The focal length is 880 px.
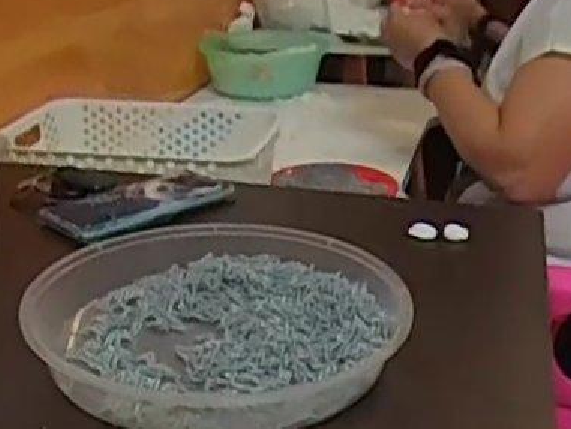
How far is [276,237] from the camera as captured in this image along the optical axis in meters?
0.648

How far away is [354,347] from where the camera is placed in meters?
0.530

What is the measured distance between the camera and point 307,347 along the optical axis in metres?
0.534

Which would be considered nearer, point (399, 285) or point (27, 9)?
point (399, 285)

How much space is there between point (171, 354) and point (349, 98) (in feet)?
3.515

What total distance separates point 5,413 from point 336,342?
0.196 m

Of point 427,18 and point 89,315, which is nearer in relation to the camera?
point 89,315

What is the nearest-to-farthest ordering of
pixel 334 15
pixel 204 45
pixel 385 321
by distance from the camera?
1. pixel 385 321
2. pixel 204 45
3. pixel 334 15

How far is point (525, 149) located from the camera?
1.043 m

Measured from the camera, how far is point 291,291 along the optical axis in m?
0.593

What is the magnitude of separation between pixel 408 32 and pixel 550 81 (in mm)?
348

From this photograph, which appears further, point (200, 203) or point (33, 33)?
point (33, 33)

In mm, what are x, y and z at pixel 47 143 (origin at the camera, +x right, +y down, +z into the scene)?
(-307, -92, 1123)

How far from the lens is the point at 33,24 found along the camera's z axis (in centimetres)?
155.3

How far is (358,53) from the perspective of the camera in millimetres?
1797

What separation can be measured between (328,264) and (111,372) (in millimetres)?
176

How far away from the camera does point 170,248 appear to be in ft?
2.126

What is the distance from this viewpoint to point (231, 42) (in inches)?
69.67

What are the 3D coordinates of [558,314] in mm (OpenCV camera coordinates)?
(297, 108, 962)

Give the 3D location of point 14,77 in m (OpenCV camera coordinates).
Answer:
(-0.511, -0.258, 1.635)

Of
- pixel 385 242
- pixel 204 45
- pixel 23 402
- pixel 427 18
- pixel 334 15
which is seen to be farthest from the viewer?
pixel 334 15

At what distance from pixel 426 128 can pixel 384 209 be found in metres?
0.686

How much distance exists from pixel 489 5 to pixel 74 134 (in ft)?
3.775
